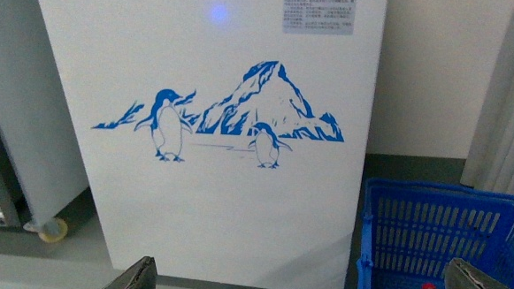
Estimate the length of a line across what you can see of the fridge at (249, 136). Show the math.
Actual size ≈ 52.6 cm
Endpoints: (77, 136), (366, 136)
Apparent size = 366 - 77 = 289 px
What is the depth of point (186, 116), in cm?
60.0
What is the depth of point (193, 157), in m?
0.64
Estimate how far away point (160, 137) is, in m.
0.63
